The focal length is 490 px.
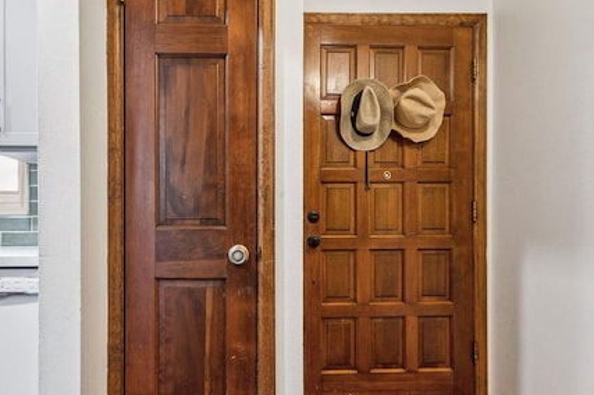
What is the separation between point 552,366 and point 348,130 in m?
1.49

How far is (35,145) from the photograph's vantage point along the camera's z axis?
203 cm

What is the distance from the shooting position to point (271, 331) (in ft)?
5.50

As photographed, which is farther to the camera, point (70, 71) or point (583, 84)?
point (583, 84)

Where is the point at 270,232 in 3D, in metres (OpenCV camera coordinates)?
(-0.09, 0.12, 1.70)

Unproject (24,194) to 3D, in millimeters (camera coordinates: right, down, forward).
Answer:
(-1385, -18, 2404)

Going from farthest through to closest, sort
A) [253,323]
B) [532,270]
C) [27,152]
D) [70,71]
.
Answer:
[532,270], [27,152], [253,323], [70,71]

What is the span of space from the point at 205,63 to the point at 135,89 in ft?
0.85

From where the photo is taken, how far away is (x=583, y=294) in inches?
81.5

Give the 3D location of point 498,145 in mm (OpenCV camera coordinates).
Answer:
(1090, -278, 2810)

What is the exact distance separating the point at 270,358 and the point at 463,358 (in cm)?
156

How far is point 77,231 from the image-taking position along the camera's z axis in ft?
4.54

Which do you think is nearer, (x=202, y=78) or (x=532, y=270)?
(x=202, y=78)

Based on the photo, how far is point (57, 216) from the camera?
137 cm

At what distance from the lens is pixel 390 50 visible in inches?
112

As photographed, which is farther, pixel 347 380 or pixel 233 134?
pixel 347 380

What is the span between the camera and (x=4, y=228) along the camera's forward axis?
239cm

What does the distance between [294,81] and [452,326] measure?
179 centimetres

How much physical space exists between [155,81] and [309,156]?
1175 millimetres

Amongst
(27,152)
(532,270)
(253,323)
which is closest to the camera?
(253,323)

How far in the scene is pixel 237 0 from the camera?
1.75 metres

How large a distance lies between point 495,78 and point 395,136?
2.11ft

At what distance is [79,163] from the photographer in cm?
140
